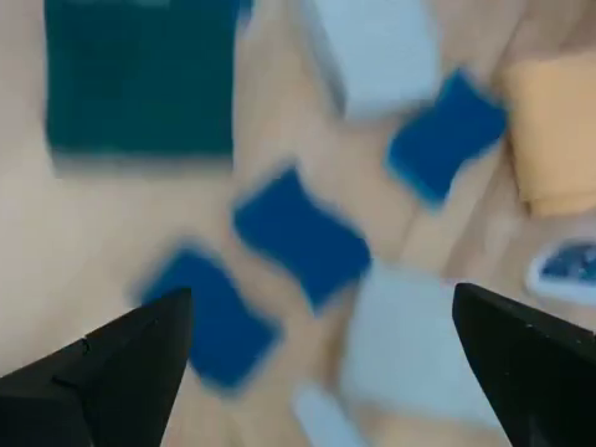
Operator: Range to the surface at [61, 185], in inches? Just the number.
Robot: 11.2
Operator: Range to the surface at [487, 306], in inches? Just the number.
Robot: 3.6
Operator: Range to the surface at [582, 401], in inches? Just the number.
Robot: 2.6
